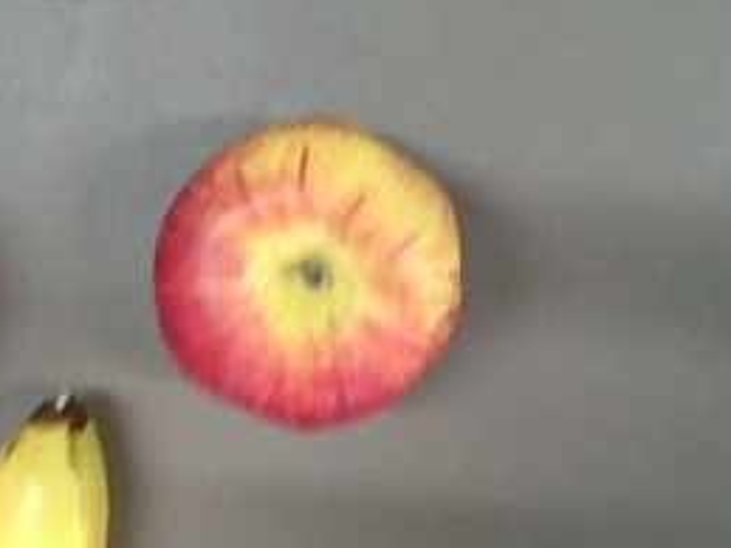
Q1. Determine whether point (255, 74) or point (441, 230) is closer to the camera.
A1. Point (441, 230).

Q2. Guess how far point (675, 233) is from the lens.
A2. 12.0 inches.

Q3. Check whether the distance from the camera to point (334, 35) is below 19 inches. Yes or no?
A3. Yes.

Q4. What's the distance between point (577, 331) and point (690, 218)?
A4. 1.7 inches.

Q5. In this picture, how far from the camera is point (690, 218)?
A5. 12.0 inches.

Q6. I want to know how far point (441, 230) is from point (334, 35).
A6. 3.1 inches.

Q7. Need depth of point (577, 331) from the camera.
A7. 12.1 inches.

